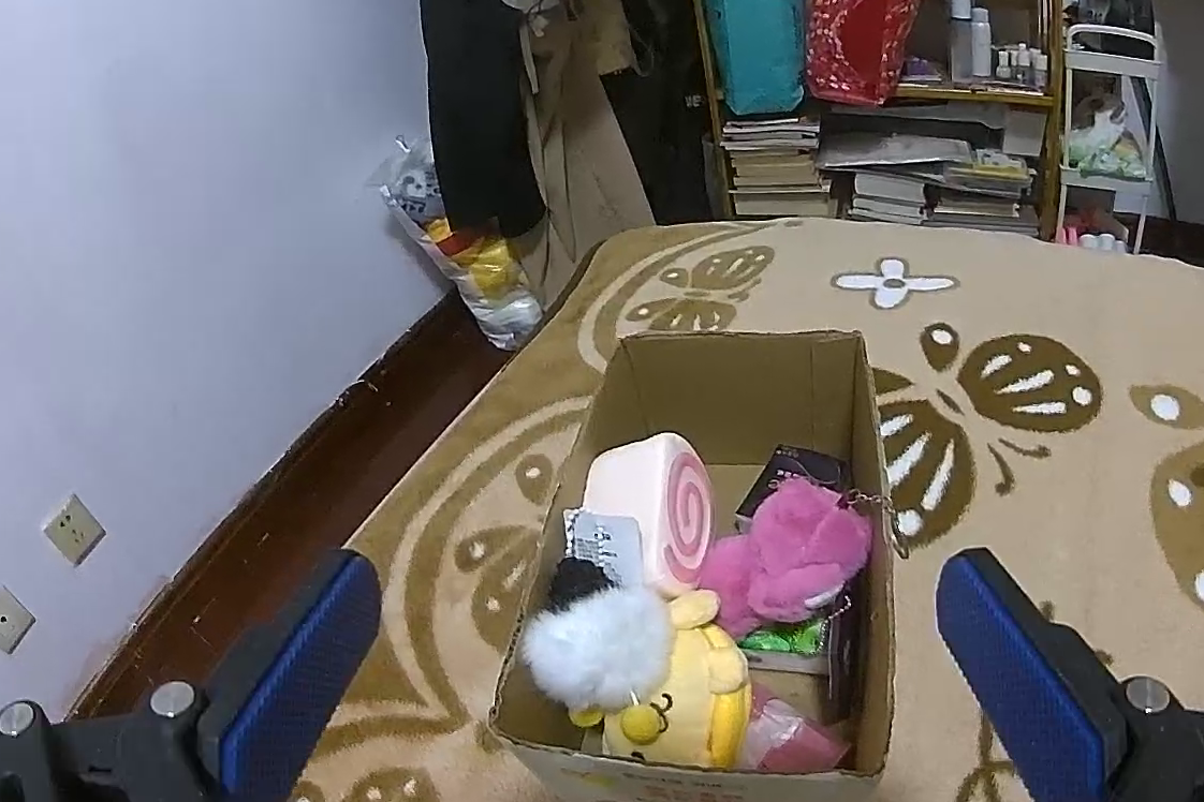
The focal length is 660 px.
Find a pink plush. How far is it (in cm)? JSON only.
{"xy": [797, 549], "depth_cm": 27.9}
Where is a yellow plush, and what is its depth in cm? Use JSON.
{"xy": [679, 715], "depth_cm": 25.0}
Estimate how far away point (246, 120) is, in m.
0.934
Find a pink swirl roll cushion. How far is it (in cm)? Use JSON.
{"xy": [658, 506], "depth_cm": 29.1}
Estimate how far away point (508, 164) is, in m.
1.175
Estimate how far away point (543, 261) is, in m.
1.329
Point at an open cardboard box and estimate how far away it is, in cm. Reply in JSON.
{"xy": [867, 415], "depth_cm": 32.5}
